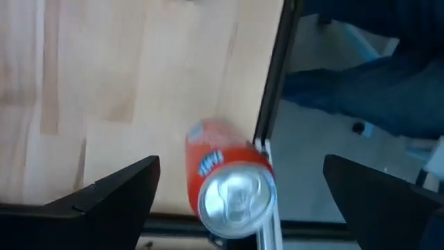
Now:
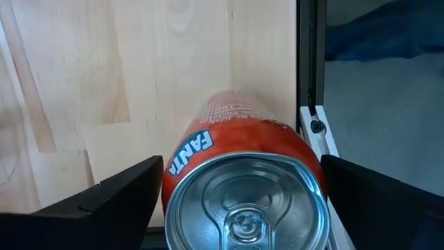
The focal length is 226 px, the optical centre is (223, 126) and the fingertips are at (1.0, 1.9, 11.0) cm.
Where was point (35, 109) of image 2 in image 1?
[49, 97]
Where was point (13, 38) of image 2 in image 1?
[50, 36]
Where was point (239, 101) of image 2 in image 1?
[227, 131]
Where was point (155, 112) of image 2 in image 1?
[153, 120]
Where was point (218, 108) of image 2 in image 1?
[217, 136]
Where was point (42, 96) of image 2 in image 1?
[60, 88]
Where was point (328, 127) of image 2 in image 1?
[270, 156]
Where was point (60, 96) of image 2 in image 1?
[77, 91]
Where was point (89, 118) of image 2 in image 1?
[98, 113]
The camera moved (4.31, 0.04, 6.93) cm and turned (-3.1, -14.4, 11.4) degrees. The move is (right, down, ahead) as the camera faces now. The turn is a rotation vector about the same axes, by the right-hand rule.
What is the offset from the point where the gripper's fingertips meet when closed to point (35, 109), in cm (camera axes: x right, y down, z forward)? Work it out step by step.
In image 1: (49, 97)
Lens distortion: small
With the camera's turn undone = (49, 97) rotated by (3.1, 14.4, -11.4) degrees = (122, 115)
Parallax in x = 122 − 35 = 87 px
Pixels from centre = 122 − 223 = -101 px
Depth = (focal length × move right − pixels from centre × move ahead) / parallax = (226 × 4.31 − (-101) × 6.93) / 87 = (974.06 − (-699.93)) / 87 = 1673.99 / 87 = 19.2 cm
Right of the camera ≈ -16.3 cm
Down from the camera ≈ -1.5 cm
Offset = (right, down, depth) − fingertips = (-16.3, -1.5, 19.2) − (1.0, 1.9, 11.0) = (-17.3, -3.4, 8.2) cm
Would the fingertips close on that exact spot? no
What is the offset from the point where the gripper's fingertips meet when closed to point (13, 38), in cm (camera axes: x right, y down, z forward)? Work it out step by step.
In image 1: (50, 36)
Lens distortion: small
With the camera's turn undone = (50, 36) rotated by (3.1, 14.4, -11.4) degrees = (112, 62)
Parallax in x = 112 − 13 = 99 px
Pixels from centre = 112 − 223 = -111 px
Depth = (focal length × move right − pixels from centre × move ahead) / parallax = (226 × 4.31 − (-111) × 6.93) / 99 = (974.06 − (-769.23)) / 99 = 1743.29 / 99 = 17.6 cm
Right of the camera ≈ -16.6 cm
Down from the camera ≈ -7.0 cm
Offset = (right, down, depth) − fingertips = (-16.6, -7.0, 17.6) − (1.0, 1.9, 11.0) = (-17.6, -8.9, 6.6) cm
Would the fingertips close on that exact spot? no
